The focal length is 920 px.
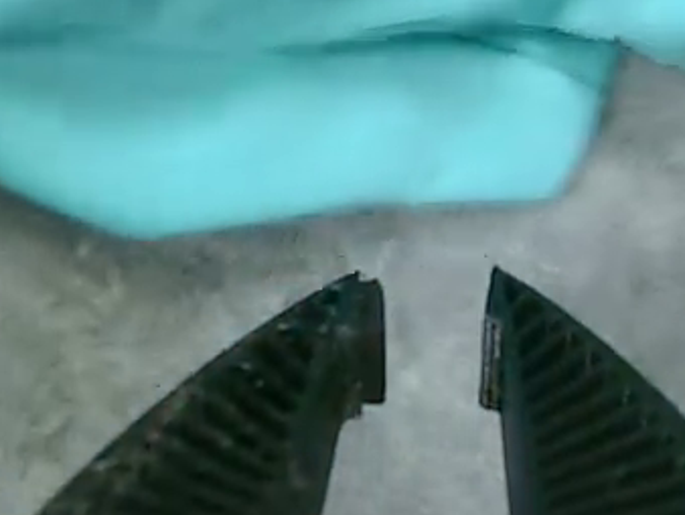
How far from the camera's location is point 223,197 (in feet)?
0.637

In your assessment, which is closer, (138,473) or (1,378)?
(138,473)

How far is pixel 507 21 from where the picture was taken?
182 millimetres

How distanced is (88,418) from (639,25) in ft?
0.465

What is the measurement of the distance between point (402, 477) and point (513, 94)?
0.085 m

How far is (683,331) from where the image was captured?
0.193 m

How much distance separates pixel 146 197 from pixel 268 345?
0.274ft

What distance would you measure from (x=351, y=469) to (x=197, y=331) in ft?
0.145

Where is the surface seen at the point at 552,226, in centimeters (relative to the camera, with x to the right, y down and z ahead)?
(4.4, -0.6, 19.1)

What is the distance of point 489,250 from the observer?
0.193m

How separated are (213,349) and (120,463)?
102 mm

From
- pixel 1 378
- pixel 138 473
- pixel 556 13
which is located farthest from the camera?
pixel 1 378

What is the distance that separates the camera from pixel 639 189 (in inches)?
7.43

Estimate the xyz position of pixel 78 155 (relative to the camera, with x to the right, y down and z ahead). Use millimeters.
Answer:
(-54, -21, 194)

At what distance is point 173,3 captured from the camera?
18.4cm

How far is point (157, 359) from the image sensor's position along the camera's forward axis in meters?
0.202

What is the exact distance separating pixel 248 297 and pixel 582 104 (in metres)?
0.081

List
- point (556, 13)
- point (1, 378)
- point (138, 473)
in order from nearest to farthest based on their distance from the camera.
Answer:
1. point (138, 473)
2. point (556, 13)
3. point (1, 378)

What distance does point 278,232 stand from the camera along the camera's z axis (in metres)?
0.195

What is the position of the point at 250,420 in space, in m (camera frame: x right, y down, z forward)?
(-0.010, 0.018, 0.107)

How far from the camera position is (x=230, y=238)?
0.196 metres
